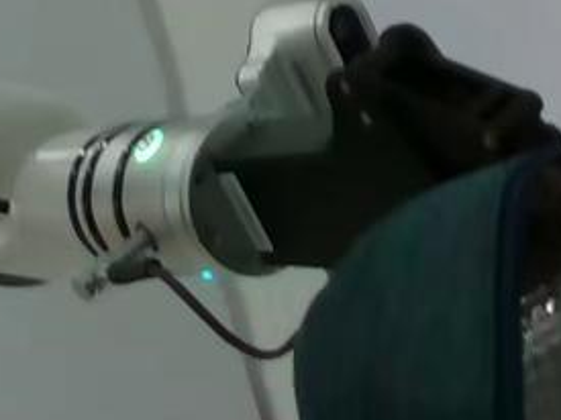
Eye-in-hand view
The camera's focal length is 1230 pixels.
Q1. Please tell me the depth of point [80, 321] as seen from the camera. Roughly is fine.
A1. The camera is 1.4 meters from point [80, 321].

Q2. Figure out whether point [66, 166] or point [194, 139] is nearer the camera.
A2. Closer: point [194, 139]

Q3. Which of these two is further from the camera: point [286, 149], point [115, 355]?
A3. That would be point [115, 355].

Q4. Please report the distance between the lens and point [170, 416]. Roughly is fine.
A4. It's 1.4 meters away.

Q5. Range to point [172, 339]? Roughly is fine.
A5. Depth: 1.4 meters.

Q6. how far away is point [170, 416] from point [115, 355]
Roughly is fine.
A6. They're about 0.1 meters apart.

